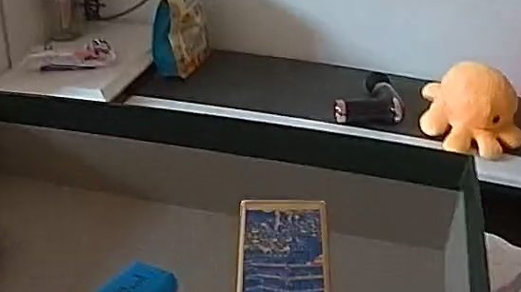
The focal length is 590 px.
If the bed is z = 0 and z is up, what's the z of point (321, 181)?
1 in
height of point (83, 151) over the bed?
1 in
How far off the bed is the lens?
7 in
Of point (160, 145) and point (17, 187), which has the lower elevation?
point (17, 187)
